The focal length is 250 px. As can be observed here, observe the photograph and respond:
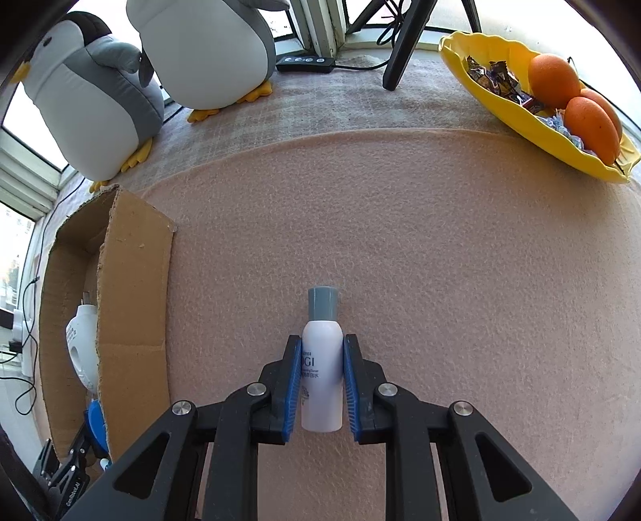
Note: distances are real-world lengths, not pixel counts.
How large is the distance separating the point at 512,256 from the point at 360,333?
109mm

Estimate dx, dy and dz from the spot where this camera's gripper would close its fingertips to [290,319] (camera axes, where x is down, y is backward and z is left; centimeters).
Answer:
(-1.3, -1.0, 1.9)

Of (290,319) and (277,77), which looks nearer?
(290,319)

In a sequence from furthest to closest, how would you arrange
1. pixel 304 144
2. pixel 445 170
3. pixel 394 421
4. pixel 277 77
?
pixel 277 77 → pixel 304 144 → pixel 445 170 → pixel 394 421

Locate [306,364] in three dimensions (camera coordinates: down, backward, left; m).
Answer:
(0.039, -0.108, 0.007)

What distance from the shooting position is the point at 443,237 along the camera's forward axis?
13.4 cm

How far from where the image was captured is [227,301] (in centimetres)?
14.9

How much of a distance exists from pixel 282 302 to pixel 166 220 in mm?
114

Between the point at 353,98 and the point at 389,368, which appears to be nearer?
the point at 389,368

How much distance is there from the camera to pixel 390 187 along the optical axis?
0.148 metres

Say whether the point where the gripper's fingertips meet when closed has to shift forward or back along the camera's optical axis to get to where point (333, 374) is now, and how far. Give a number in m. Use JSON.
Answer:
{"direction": "back", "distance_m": 0.023}

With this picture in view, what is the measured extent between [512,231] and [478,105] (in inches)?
5.52

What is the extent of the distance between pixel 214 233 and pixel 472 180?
186mm

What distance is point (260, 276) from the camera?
0.149 meters

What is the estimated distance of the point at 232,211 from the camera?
16.5 centimetres

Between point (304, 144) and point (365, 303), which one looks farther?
point (304, 144)

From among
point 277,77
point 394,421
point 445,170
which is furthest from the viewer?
point 277,77

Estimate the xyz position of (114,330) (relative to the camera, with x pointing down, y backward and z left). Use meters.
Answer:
(0.029, -0.100, 0.116)

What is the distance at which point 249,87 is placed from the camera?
18.8 cm

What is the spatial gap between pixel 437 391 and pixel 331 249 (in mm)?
102

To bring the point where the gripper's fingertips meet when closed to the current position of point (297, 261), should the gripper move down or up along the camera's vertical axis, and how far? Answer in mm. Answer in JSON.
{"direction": "up", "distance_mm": 47}

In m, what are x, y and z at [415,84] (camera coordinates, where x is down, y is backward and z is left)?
(-0.191, -0.174, -0.092)

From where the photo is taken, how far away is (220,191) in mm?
173

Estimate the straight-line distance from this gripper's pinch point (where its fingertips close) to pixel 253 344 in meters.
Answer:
0.043

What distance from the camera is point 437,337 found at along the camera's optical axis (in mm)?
121

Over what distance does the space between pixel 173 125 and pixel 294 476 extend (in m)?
0.378

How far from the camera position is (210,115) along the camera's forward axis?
21.4 centimetres
